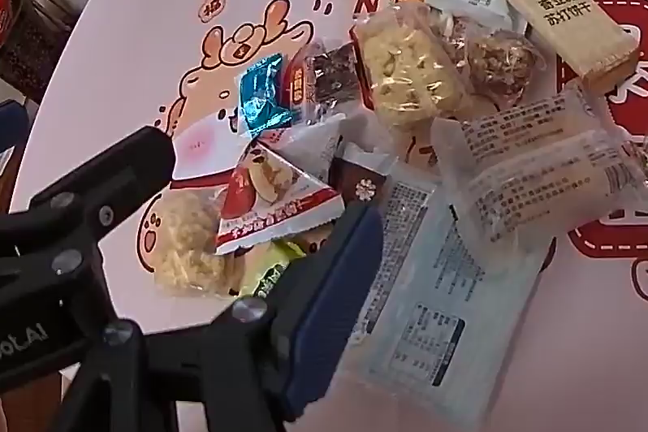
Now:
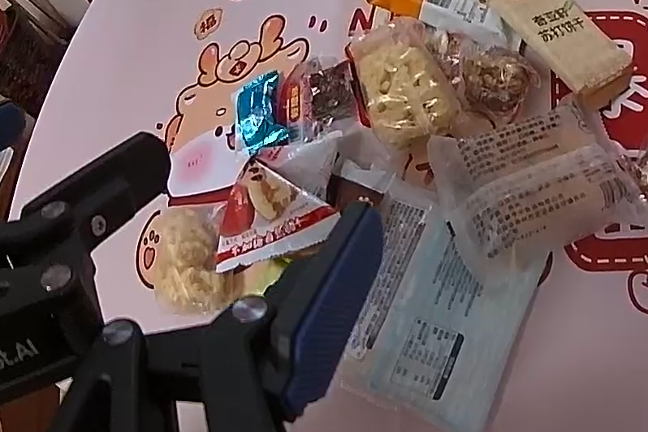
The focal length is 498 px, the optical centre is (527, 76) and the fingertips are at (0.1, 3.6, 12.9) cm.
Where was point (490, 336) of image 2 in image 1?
[490, 322]
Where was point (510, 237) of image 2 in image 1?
[513, 221]
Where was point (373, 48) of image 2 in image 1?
[377, 30]
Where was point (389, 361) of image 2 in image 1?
[388, 347]
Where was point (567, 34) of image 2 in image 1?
[573, 18]
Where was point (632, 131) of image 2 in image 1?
[638, 116]
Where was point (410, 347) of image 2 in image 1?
[410, 333]
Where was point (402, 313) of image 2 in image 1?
[402, 298]
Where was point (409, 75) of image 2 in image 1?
[413, 57]
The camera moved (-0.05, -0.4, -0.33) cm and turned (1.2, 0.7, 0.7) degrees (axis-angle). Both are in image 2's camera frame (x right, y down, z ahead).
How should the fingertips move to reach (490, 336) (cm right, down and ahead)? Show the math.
Same point in image 1: (490, 322)
Lens distortion: too large to triangulate
Depth by eye ≈ 25.9 cm
Right of the camera ≈ -2.2 cm
Down from the camera ≈ 15.0 cm
From the fingertips = (right, down, depth) − fingertips = (-2.2, 15.0, 25.9) − (0.1, 3.6, 12.9) = (-2.3, 11.4, 13.0) cm
Between the fingers? no
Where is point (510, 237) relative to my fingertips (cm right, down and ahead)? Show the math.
Same point in image 1: (513, 221)
Lens distortion: small
Corrected for the turn = (513, 221) rotated by (-1.2, -0.7, -0.7) degrees = (509, 233)
Shift in y = 233 − 237 = -4 px, too small to triangulate
Depth by eye ≈ 26.5 cm
Right of the camera ≈ -1.0 cm
Down from the camera ≈ 8.9 cm
From the fingertips = (right, down, depth) − fingertips = (-1.0, 8.9, 26.5) − (0.1, 3.6, 12.9) = (-1.1, 5.3, 13.6) cm
Between the fingers? no
